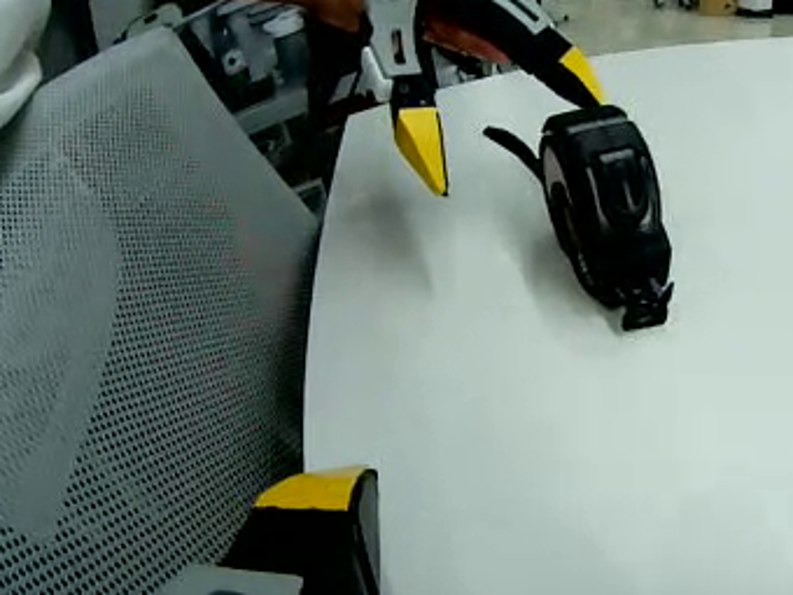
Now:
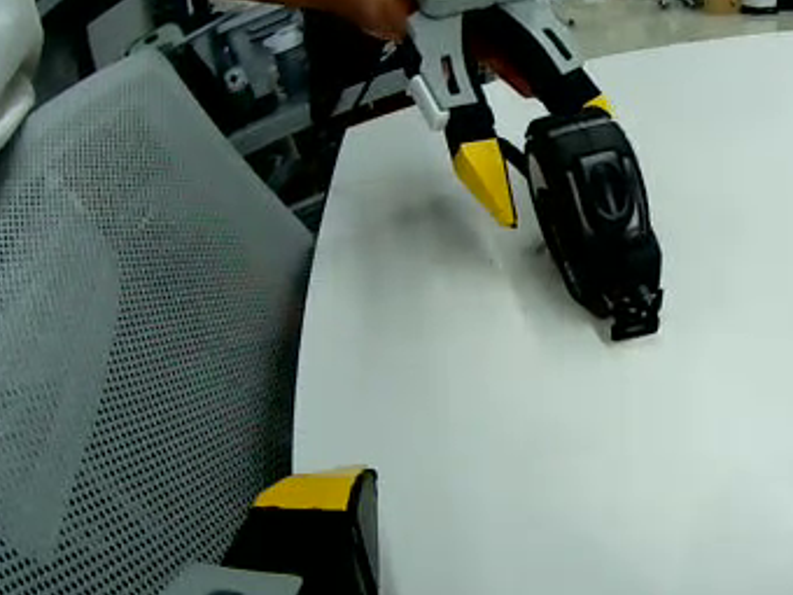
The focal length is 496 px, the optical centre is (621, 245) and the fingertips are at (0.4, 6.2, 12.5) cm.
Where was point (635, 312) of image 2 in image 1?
[646, 303]
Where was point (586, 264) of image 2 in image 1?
[599, 257]
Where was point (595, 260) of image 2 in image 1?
[608, 253]
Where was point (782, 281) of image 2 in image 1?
[783, 279]
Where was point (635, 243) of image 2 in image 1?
[647, 238]
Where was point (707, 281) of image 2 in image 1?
[713, 277]
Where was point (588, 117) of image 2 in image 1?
[606, 116]
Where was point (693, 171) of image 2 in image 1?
[698, 171]
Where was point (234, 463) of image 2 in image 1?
[235, 450]
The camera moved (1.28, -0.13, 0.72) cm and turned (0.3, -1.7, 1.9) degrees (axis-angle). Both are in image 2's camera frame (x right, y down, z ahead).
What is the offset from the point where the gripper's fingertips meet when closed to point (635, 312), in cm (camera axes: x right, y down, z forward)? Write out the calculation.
Match in image 1: (646, 303)
Lens distortion: small
Corrected for the turn = (646, 303) rotated by (-0.3, 1.7, -1.9) degrees = (663, 305)
Shift in x = 663 - 635 = 28 px
Pixels from centre = 663 - 621 = 42 px
Depth = (focal length * move right - pixels from centre * move ahead) / shift = (496 * 1.28 - 42 * 0.72) / 28 = (634.88 - 30.24) / 28 = 604.64 / 28 = 21.6 cm
Right of the camera = (x - centre x) * depth / focal length = (635 - 621) * 21.6 / 496 = 0.6 cm
Down from the camera = (y - centre y) * depth / focal length = (312 - 245) * 21.6 / 496 = 2.9 cm
Offset = (right, down, depth) - fingertips = (0.6, 2.9, 21.6) - (0.4, 6.2, 12.5) = (0.2, -3.3, 9.1) cm
Would the fingertips close on that exact spot? no
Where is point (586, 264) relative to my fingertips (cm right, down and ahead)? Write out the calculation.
Match in image 1: (599, 257)
Lens distortion: small
Corrected for the turn = (599, 257) rotated by (-0.3, 1.7, -1.9) degrees = (614, 260)
Shift in x = 614 - 586 = 28 px
Pixels from centre = 614 - 621 = -7 px
Depth = (focal length * move right - pixels from centre * move ahead) / shift = (496 * 1.28 - (-7) * 0.72) / 28 = (634.88 - (-5.04)) / 28 = 639.92 / 28 = 22.9 cm
Right of the camera = (x - centre x) * depth / focal length = (586 - 621) * 22.9 / 496 = -1.6 cm
Down from the camera = (y - centre y) * depth / focal length = (264 - 245) * 22.9 / 496 = 0.9 cm
Offset = (right, down, depth) - fingertips = (-1.6, 0.9, 22.9) - (0.4, 6.2, 12.5) = (-2.0, -5.3, 10.4) cm
Would the fingertips close on that exact spot? no
